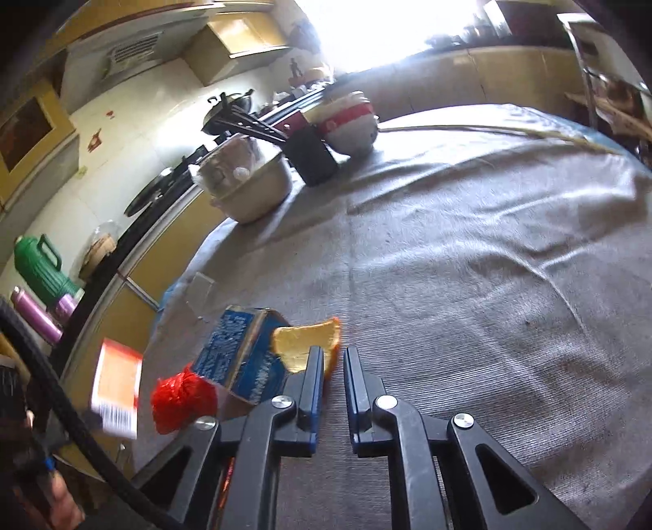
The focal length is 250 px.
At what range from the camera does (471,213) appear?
196 millimetres

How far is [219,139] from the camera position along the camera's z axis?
997 millimetres

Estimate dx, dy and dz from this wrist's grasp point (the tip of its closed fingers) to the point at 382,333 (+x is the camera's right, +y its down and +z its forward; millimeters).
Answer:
(35, -5, 39)

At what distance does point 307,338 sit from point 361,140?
14.79 inches

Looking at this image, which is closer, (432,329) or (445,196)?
(432,329)

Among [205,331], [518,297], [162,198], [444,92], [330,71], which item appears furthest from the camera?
[330,71]

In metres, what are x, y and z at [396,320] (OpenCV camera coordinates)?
(0.046, 0.023, 0.170)

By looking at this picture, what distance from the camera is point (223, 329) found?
0.188 meters

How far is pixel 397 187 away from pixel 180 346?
360 millimetres

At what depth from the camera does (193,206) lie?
2.003 feet

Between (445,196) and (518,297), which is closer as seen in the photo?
(518,297)

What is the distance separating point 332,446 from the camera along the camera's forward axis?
0.430ft

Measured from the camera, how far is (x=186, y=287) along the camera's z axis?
42.7cm

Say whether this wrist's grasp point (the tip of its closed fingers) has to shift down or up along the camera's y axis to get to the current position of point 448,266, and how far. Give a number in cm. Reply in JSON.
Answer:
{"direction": "up", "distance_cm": 5.2}

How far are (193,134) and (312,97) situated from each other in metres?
0.694

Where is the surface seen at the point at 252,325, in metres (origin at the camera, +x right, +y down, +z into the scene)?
(-0.058, 0.028, 0.179)

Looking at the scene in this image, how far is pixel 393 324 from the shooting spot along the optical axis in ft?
0.552

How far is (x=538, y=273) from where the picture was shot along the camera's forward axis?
0.128m

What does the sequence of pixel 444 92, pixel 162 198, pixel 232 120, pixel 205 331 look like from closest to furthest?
1. pixel 205 331
2. pixel 232 120
3. pixel 162 198
4. pixel 444 92

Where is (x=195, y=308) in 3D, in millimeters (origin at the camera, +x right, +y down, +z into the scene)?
(-148, 23, 249)

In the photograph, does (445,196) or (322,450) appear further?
(445,196)

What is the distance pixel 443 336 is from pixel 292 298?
14.9 cm

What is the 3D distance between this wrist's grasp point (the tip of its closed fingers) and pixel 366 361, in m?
0.041

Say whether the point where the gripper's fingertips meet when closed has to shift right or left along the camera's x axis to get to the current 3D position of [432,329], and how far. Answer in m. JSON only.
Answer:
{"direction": "right", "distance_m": 0.065}

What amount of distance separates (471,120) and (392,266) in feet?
1.222

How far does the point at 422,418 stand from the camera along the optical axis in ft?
0.244

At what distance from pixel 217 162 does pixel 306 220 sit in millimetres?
224
